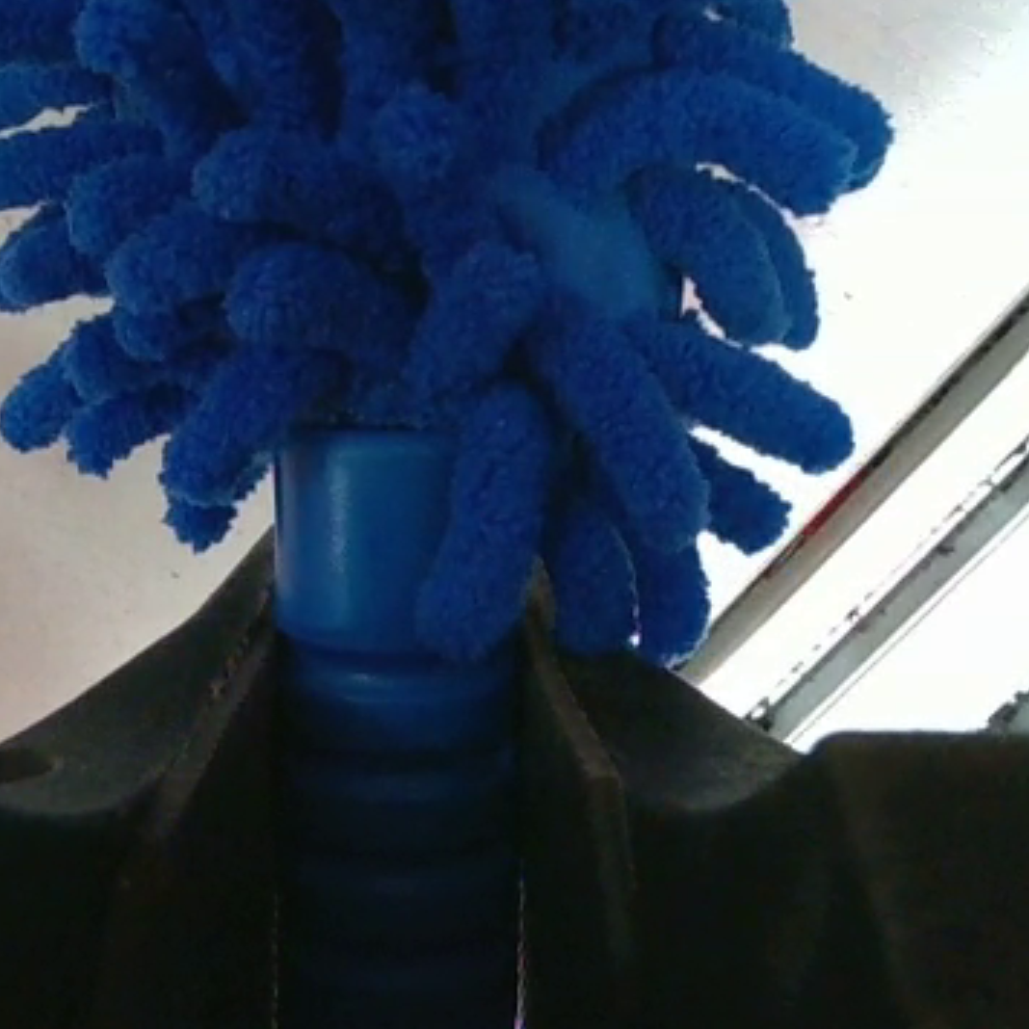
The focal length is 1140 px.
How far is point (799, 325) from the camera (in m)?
0.116
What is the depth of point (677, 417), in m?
0.101
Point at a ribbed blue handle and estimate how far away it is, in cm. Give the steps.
Position in the image: (400, 868)
Edge pixels: (285, 772), (514, 771)
Size in the image = sqrt((514 - 285)^2 + (772 - 771)^2) = 229 px
True size ≈ 2.1 cm
Depth = focal length * true size / size in the image = 1140 * 2.1 / 229 = 10.5 cm
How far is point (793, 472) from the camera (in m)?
0.188
